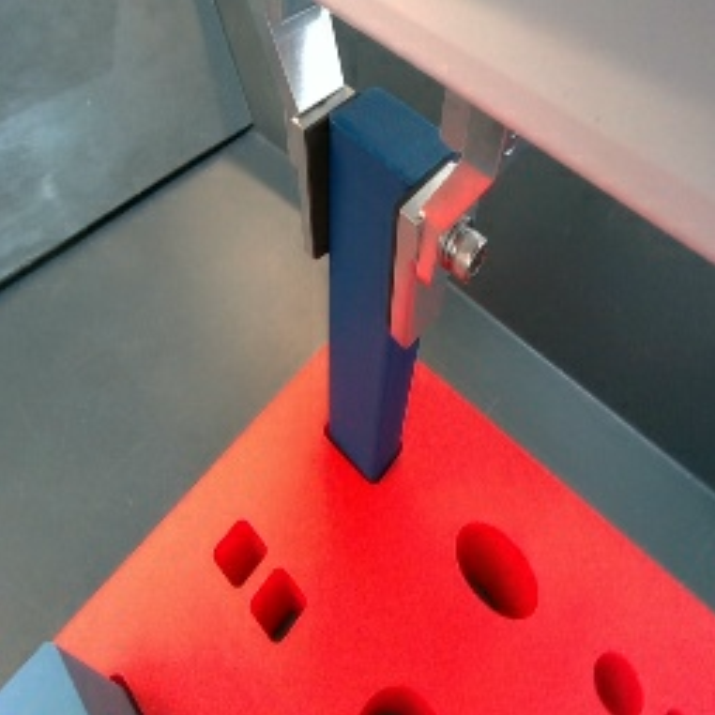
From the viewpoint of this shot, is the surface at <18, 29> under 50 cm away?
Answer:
Yes
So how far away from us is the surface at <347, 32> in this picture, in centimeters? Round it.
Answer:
34 cm
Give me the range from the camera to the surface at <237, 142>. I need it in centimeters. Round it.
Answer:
44 cm
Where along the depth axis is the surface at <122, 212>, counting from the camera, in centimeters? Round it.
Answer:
39 cm
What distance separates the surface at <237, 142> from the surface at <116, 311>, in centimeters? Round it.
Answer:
19 cm
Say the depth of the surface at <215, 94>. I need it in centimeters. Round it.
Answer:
43 cm
